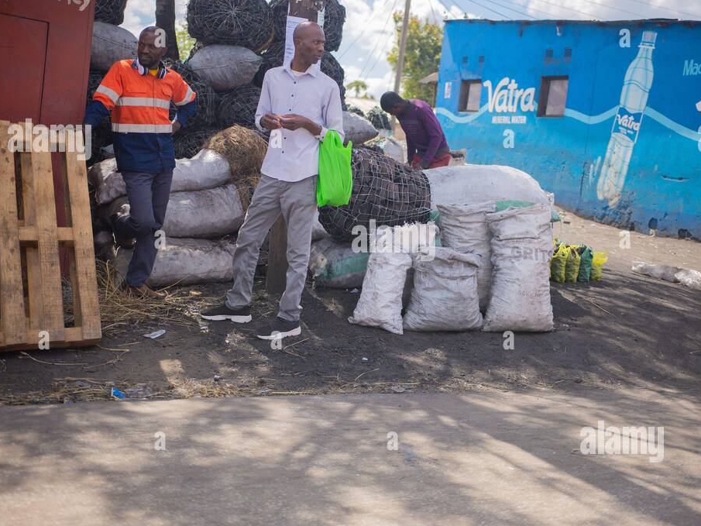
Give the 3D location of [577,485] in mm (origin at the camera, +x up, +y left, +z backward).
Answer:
(-939, -958, -2940)

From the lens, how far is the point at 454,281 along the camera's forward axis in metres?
5.37

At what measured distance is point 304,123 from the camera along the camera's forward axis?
4.85 m

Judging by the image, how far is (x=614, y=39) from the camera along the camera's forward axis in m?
14.3

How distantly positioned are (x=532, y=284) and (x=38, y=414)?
3.57m

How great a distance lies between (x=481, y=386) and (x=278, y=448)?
1.78 meters

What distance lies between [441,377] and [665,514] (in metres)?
2.10

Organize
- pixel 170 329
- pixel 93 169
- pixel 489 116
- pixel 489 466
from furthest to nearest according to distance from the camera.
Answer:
pixel 489 116
pixel 93 169
pixel 170 329
pixel 489 466

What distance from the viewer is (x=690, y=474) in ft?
10.1

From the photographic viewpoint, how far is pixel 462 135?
60.5ft

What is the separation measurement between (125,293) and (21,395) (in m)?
1.63

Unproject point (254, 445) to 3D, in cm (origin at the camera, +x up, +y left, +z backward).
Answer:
(-83, 43, -325)

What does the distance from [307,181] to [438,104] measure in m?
15.3

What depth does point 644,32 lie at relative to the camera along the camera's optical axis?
13617 mm

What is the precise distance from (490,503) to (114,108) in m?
3.82

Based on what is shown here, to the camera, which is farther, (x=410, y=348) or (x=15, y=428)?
(x=410, y=348)

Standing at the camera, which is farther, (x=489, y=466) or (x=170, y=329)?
(x=170, y=329)

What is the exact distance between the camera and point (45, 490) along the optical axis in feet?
8.68

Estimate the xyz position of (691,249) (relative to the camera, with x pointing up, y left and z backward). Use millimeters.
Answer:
(220, -5643, -11489)

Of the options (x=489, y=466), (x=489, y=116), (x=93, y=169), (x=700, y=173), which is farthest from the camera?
(x=489, y=116)

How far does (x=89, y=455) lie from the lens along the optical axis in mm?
3000

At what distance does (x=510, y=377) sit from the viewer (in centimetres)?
478

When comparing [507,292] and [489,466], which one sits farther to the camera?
[507,292]
